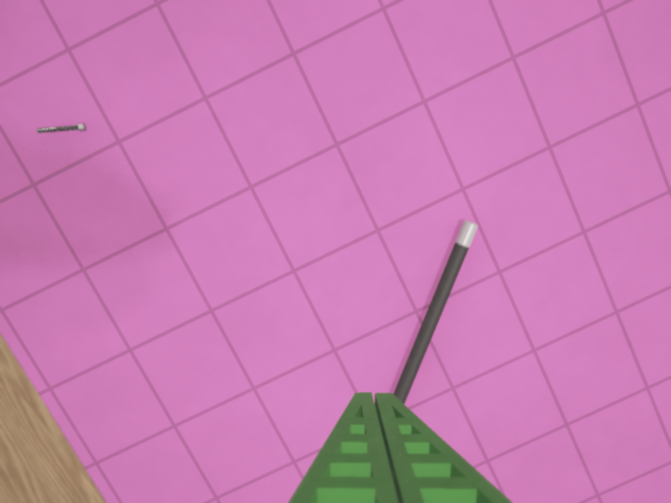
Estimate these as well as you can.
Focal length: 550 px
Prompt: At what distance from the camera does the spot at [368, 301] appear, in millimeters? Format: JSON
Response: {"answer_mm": 325}

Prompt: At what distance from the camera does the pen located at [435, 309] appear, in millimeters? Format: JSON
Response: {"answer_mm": 318}

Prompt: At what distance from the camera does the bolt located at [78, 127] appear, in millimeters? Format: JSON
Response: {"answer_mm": 298}

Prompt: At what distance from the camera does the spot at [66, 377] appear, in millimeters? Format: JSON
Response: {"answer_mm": 327}

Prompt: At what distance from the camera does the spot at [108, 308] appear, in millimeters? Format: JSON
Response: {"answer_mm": 321}

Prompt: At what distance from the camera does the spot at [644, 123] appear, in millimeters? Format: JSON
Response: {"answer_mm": 312}

